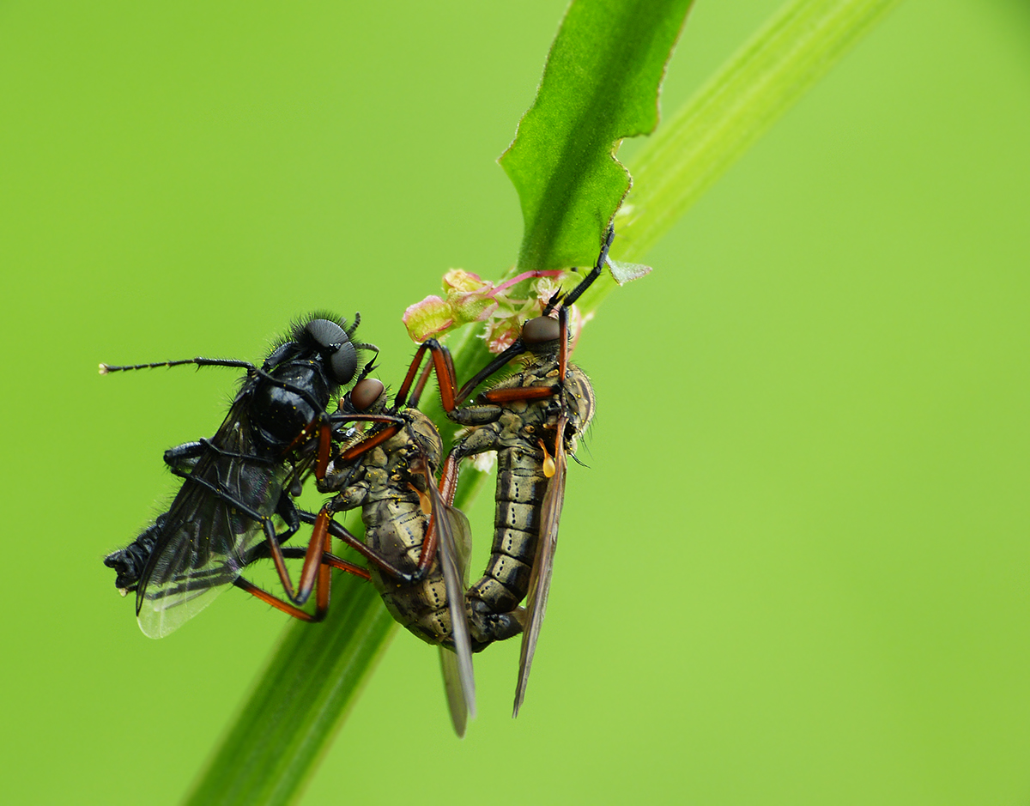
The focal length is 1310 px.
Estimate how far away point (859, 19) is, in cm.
4.1
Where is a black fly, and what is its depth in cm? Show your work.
Position in the image: (242, 477)
Endpoints: (146, 632), (341, 319)
Span in pixels = sqrt((341 - 146)^2 + (632 - 319)^2) = 369 px
Physical span ≈ 1.3 cm
Depth = focal length * physical span / span in pixels = 1310 * 1.3 / 369 = 4.6 cm
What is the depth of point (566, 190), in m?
0.038
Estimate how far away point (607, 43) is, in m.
0.036
